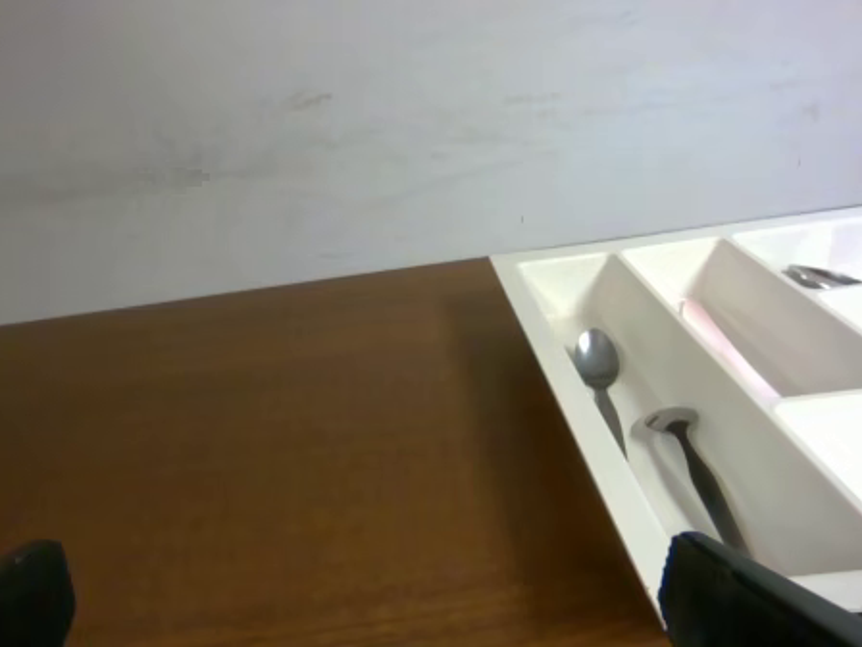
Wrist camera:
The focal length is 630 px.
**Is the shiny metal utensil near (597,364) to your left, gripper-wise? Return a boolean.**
false

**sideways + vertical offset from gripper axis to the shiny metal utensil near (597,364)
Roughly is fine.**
15 centimetres right, then 12 centimetres down

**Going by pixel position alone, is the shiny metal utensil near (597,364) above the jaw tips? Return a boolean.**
true

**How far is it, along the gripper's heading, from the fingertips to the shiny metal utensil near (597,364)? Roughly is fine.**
30 centimetres

